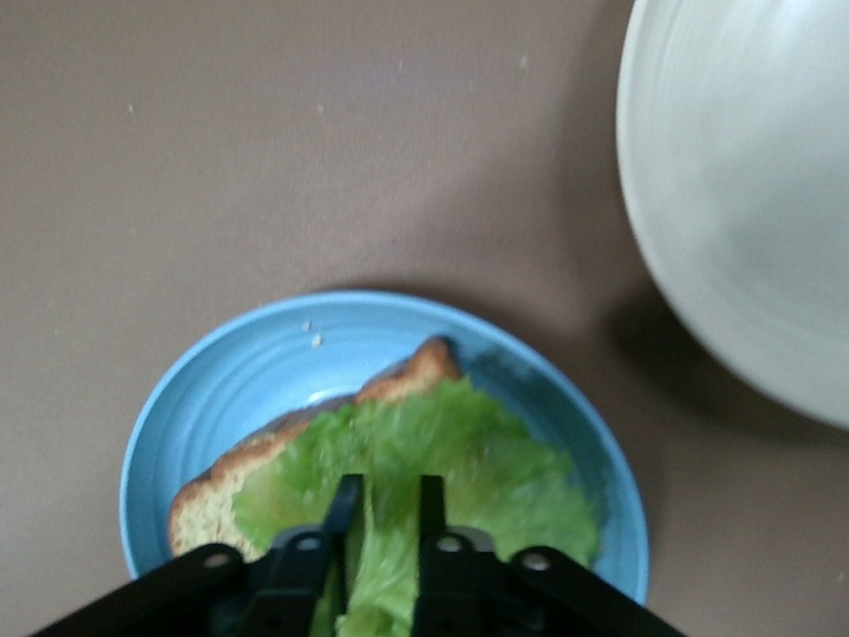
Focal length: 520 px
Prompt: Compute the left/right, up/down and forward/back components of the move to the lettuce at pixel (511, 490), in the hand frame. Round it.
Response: 4 cm to the right / 0 cm up / 0 cm forward.

